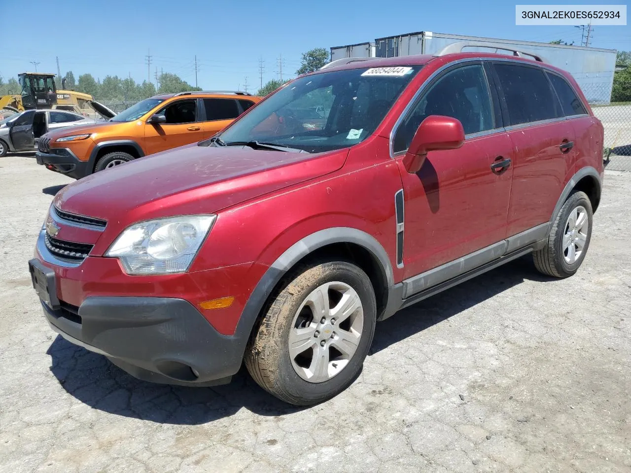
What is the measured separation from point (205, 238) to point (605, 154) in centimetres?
1161

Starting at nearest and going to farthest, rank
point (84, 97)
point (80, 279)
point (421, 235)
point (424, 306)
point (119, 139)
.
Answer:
point (80, 279), point (421, 235), point (424, 306), point (119, 139), point (84, 97)

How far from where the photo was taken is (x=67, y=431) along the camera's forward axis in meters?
2.61

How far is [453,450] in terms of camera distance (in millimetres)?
2434

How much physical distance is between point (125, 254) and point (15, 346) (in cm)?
187

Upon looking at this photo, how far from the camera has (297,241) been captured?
98.1 inches

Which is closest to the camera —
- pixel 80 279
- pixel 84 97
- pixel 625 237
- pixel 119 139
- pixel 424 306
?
pixel 80 279

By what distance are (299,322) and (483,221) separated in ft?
5.24

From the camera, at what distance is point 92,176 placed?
314 cm

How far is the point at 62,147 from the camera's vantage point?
8875mm

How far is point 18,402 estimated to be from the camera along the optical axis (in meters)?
2.87

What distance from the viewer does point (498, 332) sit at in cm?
366

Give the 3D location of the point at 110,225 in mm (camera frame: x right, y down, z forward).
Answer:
(-940, -51, 2361)

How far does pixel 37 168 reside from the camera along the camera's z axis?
13.8m

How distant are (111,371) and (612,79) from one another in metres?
40.8

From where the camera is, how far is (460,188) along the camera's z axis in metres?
3.30

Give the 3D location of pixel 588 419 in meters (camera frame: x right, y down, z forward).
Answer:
(1.41, 0.94, 2.66)

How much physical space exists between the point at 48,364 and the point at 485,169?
3118 millimetres

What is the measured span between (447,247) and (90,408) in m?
2.31

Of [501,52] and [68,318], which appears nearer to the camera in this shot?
[68,318]

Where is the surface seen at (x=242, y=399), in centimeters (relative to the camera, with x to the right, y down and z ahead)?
(-41, 91, 289)

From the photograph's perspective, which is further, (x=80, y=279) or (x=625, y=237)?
(x=625, y=237)
